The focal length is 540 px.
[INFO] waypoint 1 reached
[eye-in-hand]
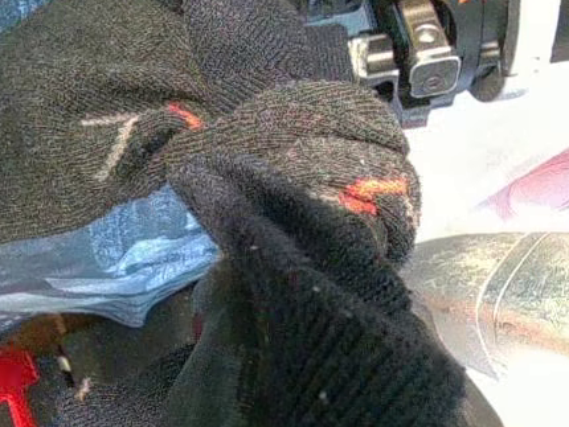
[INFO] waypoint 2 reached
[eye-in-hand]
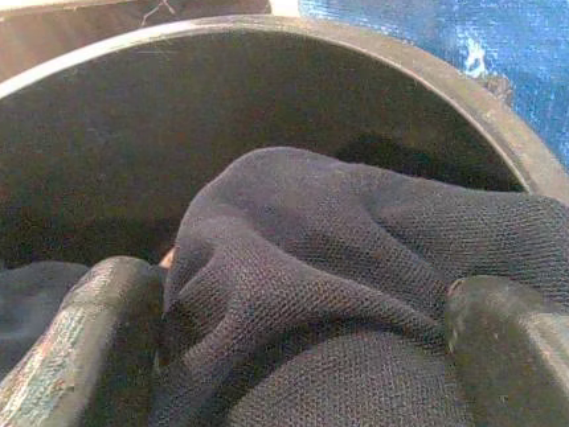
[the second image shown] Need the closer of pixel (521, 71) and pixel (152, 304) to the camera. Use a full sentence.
Between pixel (152, 304) and pixel (521, 71), the nearer to the camera turns out to be pixel (152, 304).
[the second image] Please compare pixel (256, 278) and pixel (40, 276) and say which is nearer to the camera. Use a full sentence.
Checking pixel (256, 278) against pixel (40, 276), the one with less depth is pixel (256, 278).
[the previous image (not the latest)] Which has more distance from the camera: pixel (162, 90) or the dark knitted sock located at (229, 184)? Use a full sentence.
Of the dark knitted sock located at (229, 184) and pixel (162, 90), the more remote from the camera is pixel (162, 90).
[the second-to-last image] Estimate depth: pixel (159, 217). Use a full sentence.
The distance between the camera and pixel (159, 217) comes out to 45.5 centimetres.
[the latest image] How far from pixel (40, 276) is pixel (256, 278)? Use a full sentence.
Taking depth into account, pixel (256, 278) and pixel (40, 276) are 17.3 centimetres apart.
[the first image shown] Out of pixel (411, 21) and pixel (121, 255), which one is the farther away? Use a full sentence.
Comparing pixel (121, 255) and pixel (411, 21), the more distant object is pixel (121, 255).
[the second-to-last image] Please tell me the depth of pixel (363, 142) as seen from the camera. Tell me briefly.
From the lens, pixel (363, 142) is about 8.6 centimetres away.
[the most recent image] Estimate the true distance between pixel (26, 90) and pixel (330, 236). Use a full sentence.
Taking depth into account, pixel (26, 90) and pixel (330, 236) are 19.4 centimetres apart.
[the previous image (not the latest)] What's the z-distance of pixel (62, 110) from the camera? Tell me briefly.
The depth of pixel (62, 110) is 10.6 centimetres.
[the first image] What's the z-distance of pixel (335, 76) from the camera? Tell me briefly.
The camera sees pixel (335, 76) at a depth of 11.6 centimetres.
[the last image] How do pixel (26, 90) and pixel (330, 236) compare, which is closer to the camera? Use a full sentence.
Of pixel (26, 90) and pixel (330, 236), nearest the camera position is pixel (330, 236).
